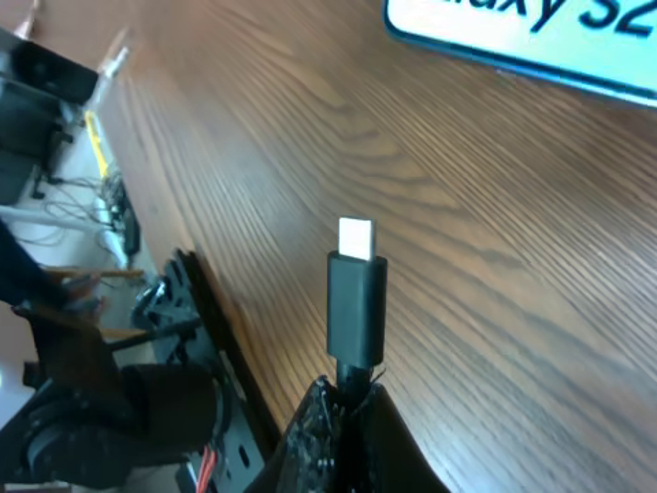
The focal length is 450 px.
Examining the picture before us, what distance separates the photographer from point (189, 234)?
0.453m

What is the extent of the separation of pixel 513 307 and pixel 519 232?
0.132 ft

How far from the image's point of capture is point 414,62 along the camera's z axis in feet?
0.991

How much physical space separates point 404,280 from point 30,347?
7.94 inches

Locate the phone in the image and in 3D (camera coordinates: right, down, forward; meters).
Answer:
(582, 49), at (0.136, -0.105, 0.226)

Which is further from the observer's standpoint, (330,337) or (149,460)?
(149,460)

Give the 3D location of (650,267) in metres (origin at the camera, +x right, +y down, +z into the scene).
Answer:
(0.145, 0.010, 0.189)

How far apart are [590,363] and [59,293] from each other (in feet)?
6.950

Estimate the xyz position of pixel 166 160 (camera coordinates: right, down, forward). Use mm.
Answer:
(-183, -97, 516)

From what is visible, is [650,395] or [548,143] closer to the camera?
[650,395]

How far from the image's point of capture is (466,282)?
247mm

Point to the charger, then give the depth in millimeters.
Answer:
(356,296), 84 millimeters

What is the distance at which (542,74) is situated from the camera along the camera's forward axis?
0.782ft

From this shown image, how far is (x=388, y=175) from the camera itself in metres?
0.299

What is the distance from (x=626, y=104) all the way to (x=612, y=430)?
0.155 meters

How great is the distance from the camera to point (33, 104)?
3399mm

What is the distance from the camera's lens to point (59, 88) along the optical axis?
3.446m

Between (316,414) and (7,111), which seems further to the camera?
(7,111)

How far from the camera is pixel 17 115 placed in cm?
337.4
